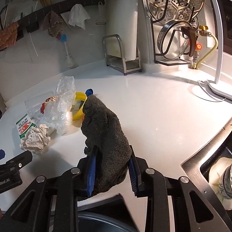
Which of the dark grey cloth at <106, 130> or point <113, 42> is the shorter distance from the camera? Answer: the dark grey cloth at <106, 130>
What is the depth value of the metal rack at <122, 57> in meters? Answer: 0.384 m
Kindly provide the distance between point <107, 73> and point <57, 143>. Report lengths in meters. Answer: 0.379 m
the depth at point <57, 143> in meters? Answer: 0.204 m
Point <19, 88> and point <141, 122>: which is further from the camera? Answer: point <19, 88>
